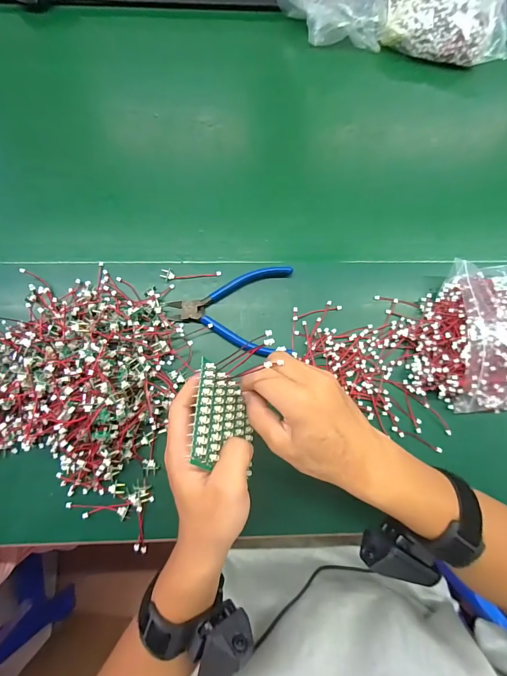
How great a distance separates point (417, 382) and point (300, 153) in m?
0.34

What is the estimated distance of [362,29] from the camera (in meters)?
0.47

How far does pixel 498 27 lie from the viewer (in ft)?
1.44

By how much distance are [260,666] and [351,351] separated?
0.963 ft

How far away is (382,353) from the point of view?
1.249 ft

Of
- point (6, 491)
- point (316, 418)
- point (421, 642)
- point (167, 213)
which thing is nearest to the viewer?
point (316, 418)

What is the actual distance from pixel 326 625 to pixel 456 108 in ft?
2.15

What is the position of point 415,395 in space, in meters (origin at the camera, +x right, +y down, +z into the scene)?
(0.177, 0.063, 0.372)

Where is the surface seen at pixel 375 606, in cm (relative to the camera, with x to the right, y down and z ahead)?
(11.8, 25.9, 32.8)

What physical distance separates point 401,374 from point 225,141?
373 mm

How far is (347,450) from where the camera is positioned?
9.82 inches

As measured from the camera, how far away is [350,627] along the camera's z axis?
302 mm

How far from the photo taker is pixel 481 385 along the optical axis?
1.151ft

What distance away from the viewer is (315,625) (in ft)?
1.02

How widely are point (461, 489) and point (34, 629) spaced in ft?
3.61

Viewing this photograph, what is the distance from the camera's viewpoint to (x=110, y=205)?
1.427 feet

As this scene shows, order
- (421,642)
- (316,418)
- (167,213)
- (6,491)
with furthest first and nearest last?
(167,213) > (6,491) > (421,642) > (316,418)

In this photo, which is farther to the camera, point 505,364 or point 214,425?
point 505,364

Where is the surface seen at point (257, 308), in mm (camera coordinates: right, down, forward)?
(4, -34, 388)

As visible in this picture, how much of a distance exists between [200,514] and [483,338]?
0.32m

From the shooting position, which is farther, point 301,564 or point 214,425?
point 301,564

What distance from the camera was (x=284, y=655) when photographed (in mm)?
283
